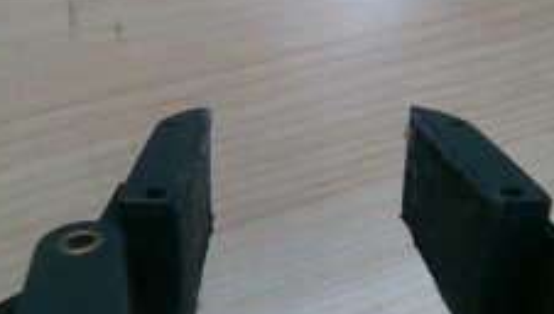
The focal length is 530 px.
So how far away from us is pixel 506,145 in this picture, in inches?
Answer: 9 inches.
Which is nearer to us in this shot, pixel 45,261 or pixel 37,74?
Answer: Pixel 45,261.
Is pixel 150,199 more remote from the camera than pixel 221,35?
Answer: No.
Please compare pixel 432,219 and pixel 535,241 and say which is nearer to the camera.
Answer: Pixel 535,241.
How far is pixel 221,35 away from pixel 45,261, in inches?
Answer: 8 inches.
